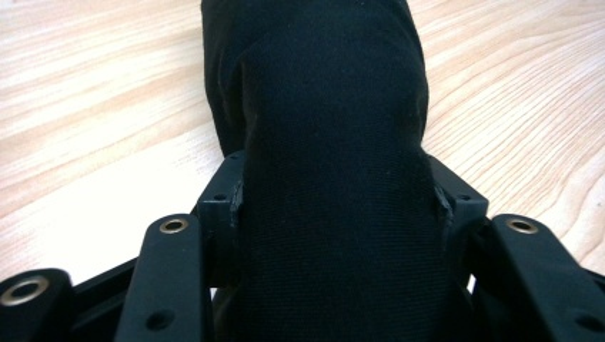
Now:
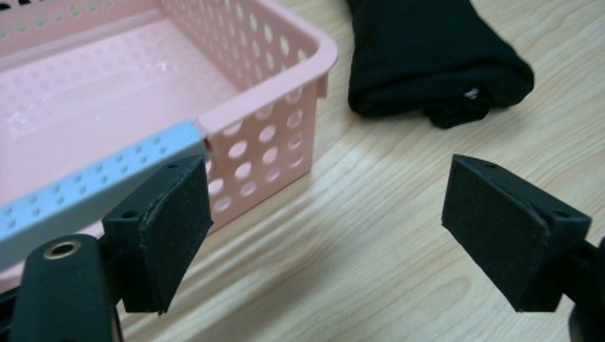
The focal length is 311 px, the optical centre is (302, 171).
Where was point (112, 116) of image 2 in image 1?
out of view
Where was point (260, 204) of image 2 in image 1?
out of view
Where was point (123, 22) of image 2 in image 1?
out of view
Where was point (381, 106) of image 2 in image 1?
out of view
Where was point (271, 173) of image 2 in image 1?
out of view
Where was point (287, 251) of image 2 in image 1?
out of view
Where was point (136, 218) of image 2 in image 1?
on the gripper
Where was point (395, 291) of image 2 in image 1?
out of view
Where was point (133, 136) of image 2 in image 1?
out of view
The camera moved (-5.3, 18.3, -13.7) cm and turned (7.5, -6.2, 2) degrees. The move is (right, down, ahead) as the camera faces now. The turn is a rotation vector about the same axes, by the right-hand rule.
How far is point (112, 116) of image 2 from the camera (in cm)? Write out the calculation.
Same point in image 1: out of view, so can't triangulate
Depth by eye ~ 22.6 cm
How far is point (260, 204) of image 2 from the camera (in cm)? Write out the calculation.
Same point in image 1: out of view, so can't triangulate
Depth by eye ~ 17.7 cm
